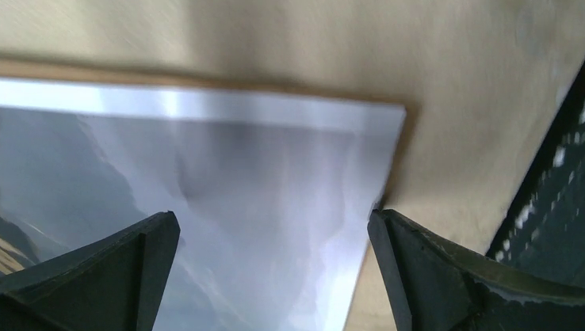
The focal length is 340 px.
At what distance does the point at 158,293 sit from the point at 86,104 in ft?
0.252

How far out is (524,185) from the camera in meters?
0.140

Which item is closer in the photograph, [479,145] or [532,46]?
[532,46]

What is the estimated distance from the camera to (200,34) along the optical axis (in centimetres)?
10.8

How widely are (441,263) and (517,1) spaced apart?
0.246 ft

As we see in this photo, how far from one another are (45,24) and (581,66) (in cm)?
17.1

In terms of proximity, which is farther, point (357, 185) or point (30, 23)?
point (357, 185)

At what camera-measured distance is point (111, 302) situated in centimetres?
9.5

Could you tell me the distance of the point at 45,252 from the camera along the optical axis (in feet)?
0.685

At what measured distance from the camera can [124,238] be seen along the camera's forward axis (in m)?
0.105

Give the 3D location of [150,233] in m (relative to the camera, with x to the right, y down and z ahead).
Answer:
(-0.050, 0.024, 0.119)

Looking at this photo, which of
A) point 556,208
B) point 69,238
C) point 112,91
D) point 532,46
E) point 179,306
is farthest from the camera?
point 179,306

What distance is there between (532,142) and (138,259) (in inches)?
5.70

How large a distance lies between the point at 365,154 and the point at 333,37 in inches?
1.94

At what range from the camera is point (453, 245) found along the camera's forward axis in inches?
3.92

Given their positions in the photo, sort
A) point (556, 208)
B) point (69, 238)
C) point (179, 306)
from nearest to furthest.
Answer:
point (556, 208) < point (69, 238) < point (179, 306)

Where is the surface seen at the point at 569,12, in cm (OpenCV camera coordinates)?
(7.8, -4.3, 9.3)

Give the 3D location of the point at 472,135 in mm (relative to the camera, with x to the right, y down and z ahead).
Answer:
(67, -11, 125)

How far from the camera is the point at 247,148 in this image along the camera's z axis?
0.137m

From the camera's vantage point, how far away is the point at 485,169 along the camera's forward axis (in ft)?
0.442

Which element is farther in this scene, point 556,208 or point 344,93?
point 556,208

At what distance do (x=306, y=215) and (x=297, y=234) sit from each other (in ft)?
0.052

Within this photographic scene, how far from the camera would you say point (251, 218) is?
6.63 inches
